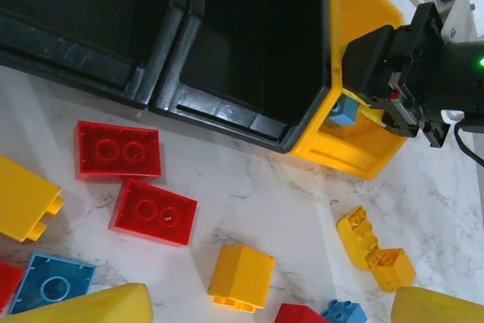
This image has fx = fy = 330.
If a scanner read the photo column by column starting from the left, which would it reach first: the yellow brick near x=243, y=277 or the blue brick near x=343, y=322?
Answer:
the yellow brick
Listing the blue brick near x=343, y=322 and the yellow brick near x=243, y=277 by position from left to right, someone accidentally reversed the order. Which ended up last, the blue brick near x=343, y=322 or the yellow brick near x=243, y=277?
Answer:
the yellow brick
